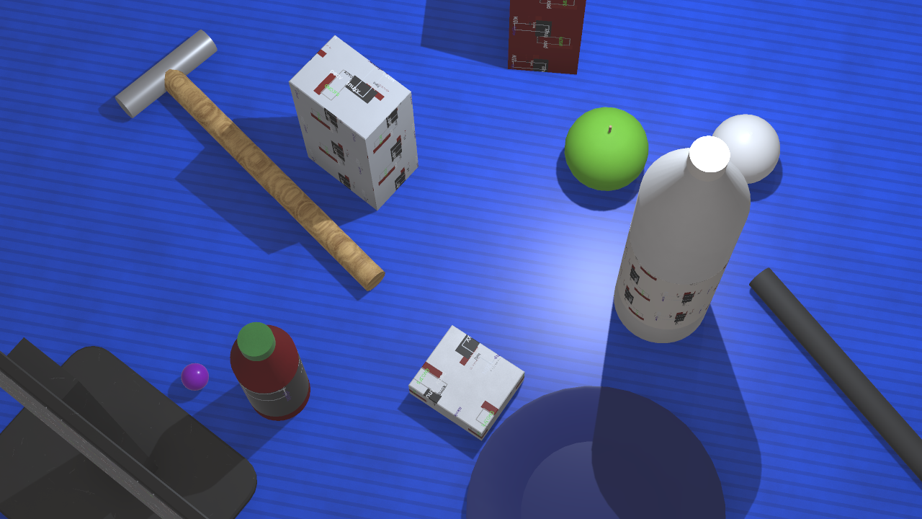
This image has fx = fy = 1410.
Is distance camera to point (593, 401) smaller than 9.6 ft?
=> Yes.
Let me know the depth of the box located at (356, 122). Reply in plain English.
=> The box located at (356, 122) has a depth from the camera of 4.0 ft.
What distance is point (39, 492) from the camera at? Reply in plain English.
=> The estimated depth of point (39, 492) from the camera is 4.1 ft.
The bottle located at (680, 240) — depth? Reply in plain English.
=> The camera is separated from the bottle located at (680, 240) by 3.6 ft.
